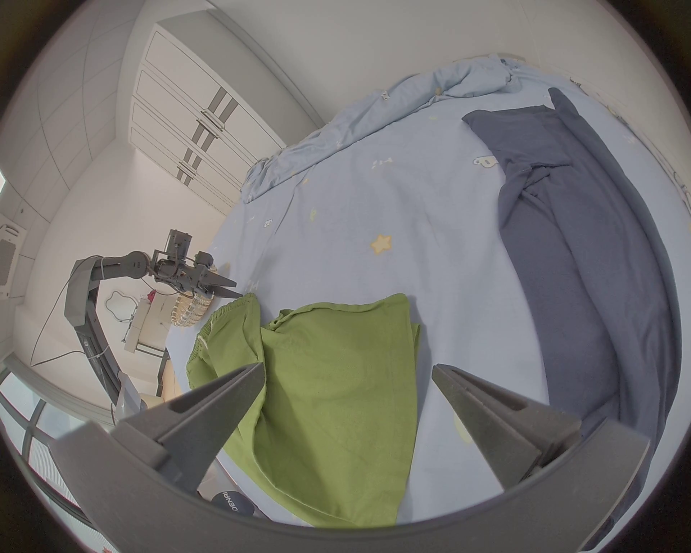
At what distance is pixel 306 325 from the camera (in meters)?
0.243

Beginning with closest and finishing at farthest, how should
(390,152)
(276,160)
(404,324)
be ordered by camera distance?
1. (404,324)
2. (390,152)
3. (276,160)

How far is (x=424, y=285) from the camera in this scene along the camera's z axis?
0.665 feet

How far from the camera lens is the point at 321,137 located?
0.615 m

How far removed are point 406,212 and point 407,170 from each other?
0.119 meters

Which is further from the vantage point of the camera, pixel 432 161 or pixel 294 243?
pixel 294 243

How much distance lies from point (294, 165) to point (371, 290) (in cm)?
72.0

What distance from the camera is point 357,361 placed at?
0.193m

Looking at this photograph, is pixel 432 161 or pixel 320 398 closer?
pixel 320 398

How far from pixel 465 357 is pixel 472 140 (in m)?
0.383

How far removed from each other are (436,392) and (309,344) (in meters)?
0.159

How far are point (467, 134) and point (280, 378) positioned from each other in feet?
1.825

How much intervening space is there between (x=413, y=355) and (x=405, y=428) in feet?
0.230

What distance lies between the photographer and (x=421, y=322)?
0.608 ft

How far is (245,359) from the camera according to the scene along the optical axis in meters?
0.259

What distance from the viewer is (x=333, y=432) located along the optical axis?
0.167 meters

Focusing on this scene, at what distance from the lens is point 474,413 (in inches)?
2.10

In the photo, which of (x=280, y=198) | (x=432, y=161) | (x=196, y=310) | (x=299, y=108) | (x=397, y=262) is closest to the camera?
(x=397, y=262)

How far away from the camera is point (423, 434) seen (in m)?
0.130

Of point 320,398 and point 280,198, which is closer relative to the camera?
point 320,398

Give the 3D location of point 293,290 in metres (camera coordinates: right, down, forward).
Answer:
(-0.093, 0.024, 0.329)

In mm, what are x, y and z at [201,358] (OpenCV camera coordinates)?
(-331, 187, 343)

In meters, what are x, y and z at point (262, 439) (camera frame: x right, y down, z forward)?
(-0.106, 0.207, 0.179)
